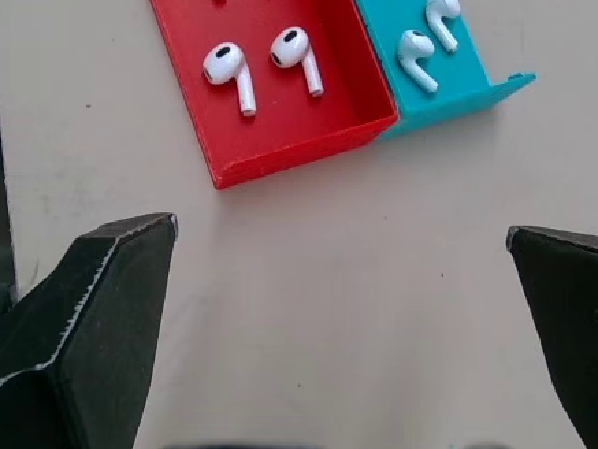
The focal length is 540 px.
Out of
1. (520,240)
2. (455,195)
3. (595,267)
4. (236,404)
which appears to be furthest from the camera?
(455,195)

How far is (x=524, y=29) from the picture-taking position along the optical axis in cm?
27.1

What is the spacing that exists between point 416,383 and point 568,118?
15.5 cm

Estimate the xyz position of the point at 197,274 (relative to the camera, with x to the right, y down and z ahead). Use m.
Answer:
(-0.038, 0.019, 0.205)

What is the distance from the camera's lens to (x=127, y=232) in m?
0.078

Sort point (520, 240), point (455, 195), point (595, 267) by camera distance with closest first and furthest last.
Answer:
1. point (595, 267)
2. point (520, 240)
3. point (455, 195)

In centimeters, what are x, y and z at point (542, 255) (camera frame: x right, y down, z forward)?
(4.1, 0.5, 9.0)

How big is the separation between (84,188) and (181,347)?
69 mm

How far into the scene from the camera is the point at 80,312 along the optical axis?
2.48 inches

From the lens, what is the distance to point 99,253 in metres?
0.071

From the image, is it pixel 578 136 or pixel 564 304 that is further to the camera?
pixel 578 136

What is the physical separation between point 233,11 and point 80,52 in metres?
0.065

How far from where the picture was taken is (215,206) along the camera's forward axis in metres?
0.213

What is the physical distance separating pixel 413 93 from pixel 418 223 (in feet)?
0.197

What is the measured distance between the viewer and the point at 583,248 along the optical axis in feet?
0.255

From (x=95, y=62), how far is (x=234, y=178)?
0.074m

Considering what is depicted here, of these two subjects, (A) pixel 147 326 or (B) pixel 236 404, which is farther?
(B) pixel 236 404

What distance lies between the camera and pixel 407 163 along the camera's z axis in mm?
238

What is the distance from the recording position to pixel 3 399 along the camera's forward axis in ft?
0.180

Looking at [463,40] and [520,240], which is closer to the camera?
[520,240]

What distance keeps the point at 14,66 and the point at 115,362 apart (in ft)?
0.573

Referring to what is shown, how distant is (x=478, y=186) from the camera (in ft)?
0.796

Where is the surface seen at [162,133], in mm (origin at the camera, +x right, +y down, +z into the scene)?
(-54, -36, 214)
